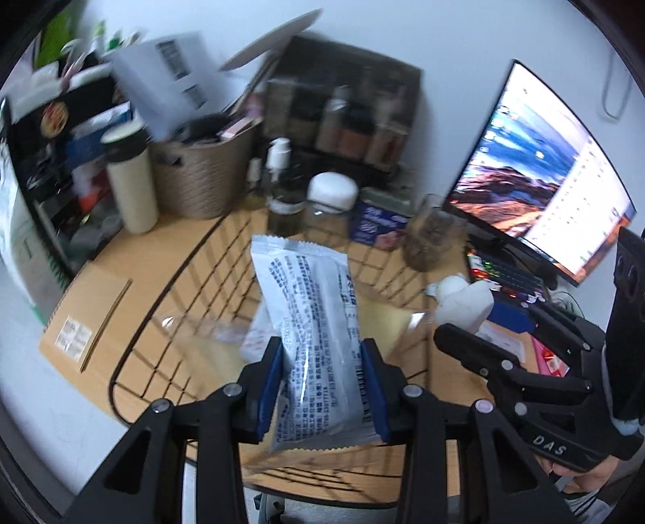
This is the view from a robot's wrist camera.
- Could you estimate how far the white snack packet located at (311,322) is from the camera? Answer in inches. A rough figure will do.
= 4
- Need to know if the woven bin located at (202,177) is further from the camera than the surface at (350,338). Yes or no?
= yes
- Okay, the blue tin located at (378,226) versus the cream flask located at (129,177): which one's closer to the camera?
= cream flask
- in the picture how much farther away the toy located at (463,298) is than the surface at (338,430)
Answer in inches. A rough figure will do.
= 1
